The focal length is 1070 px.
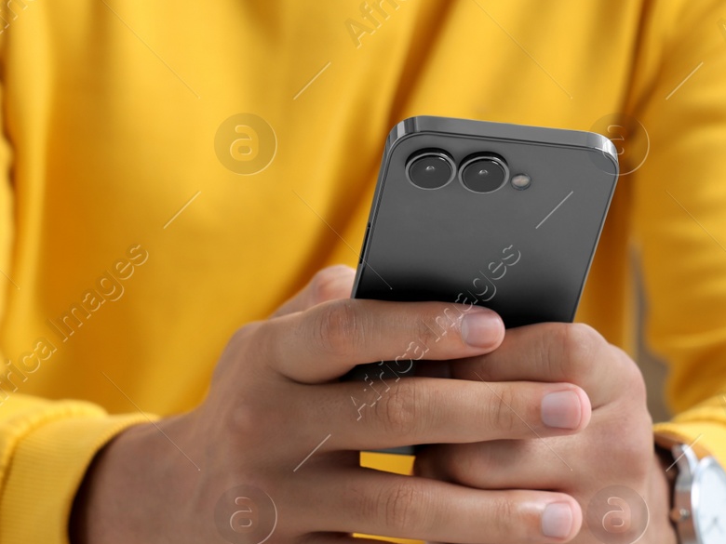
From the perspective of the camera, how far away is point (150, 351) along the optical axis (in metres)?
0.71

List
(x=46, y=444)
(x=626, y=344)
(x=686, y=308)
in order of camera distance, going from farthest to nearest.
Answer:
1. (x=626, y=344)
2. (x=686, y=308)
3. (x=46, y=444)

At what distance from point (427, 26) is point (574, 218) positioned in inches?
15.5

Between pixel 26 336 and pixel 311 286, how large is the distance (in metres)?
0.32

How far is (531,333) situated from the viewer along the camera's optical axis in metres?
0.43

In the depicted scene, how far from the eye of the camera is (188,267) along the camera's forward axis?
0.70 metres

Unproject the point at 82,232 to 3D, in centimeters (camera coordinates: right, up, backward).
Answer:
(-18, 3, -71)

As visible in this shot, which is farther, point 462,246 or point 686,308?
point 686,308

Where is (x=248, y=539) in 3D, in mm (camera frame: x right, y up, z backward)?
(-48, -112, -447)

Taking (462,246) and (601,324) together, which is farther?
(601,324)

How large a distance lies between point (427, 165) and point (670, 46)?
0.44 m

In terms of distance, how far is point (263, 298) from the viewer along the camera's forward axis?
0.71 metres

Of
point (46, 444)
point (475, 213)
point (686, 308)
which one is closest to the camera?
point (475, 213)

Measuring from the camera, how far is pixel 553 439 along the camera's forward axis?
439 millimetres

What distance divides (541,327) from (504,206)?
0.21 ft

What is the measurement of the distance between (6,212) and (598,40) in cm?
40

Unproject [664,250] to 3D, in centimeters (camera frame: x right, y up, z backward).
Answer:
(20, 1, -71)

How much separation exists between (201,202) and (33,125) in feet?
0.37

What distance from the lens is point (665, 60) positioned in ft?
2.47

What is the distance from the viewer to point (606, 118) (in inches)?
29.4

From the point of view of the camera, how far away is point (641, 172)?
2.45 ft

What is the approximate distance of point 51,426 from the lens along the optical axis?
526mm

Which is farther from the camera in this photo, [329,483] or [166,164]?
[166,164]
